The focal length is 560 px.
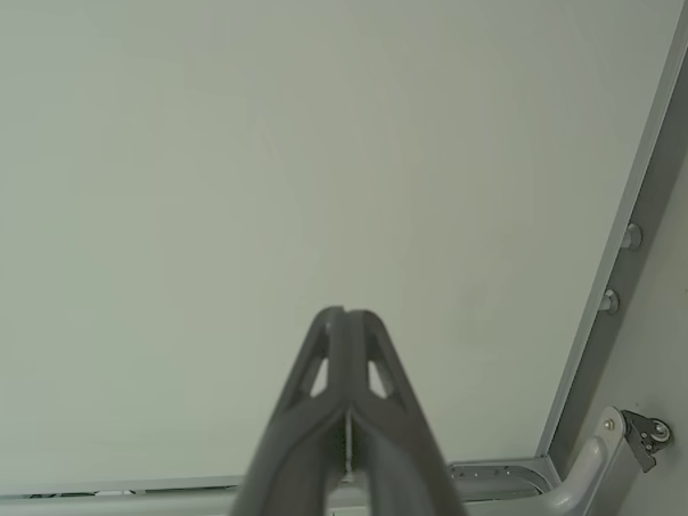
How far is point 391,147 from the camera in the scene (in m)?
0.627

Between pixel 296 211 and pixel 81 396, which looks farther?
pixel 81 396

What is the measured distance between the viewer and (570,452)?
0.941m

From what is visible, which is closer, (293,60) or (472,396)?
(293,60)

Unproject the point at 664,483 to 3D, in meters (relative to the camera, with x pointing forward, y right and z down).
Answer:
(0.718, 0.417, 0.294)

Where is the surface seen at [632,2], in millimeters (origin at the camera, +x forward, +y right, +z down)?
(570, 289, -255)

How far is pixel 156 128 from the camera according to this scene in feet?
1.911

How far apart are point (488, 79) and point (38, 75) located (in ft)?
1.482

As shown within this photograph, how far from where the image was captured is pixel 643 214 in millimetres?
769

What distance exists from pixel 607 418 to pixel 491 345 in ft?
0.561

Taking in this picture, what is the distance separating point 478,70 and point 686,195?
313 millimetres

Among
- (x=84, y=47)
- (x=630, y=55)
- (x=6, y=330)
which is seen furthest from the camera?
(x=6, y=330)

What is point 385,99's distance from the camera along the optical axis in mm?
600

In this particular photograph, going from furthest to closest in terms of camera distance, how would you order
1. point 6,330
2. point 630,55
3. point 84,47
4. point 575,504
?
1. point 575,504
2. point 6,330
3. point 630,55
4. point 84,47

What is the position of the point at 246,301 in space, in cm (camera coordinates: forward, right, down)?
(70.5, -12.3, 5.6)

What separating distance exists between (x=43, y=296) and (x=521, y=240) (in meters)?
0.583

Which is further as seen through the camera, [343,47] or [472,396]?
[472,396]

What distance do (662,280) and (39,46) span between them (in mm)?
766

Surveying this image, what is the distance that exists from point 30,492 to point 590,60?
0.906 meters

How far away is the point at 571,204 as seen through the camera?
2.240 ft

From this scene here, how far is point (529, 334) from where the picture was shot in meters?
0.782

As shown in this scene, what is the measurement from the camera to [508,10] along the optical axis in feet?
1.851

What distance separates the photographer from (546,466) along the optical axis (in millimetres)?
911
